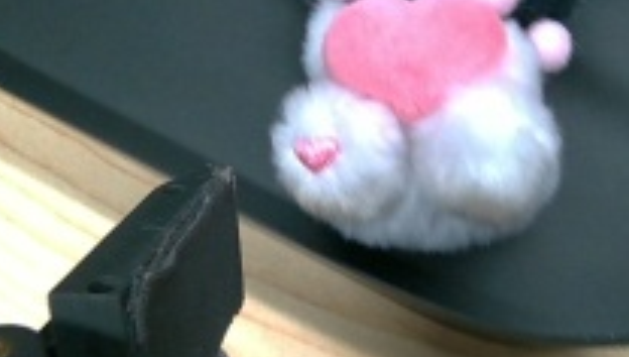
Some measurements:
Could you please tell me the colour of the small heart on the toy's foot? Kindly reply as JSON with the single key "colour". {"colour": "pink"}
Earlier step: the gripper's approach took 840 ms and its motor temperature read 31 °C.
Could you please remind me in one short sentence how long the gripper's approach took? The gripper's approach took 840 ms.
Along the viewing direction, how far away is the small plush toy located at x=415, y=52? 11.2 centimeters
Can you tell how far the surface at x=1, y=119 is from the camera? 17.9 centimeters
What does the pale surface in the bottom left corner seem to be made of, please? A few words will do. Light-coloured wood.
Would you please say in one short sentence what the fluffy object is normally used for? It is normally used for playing with or cuddling.
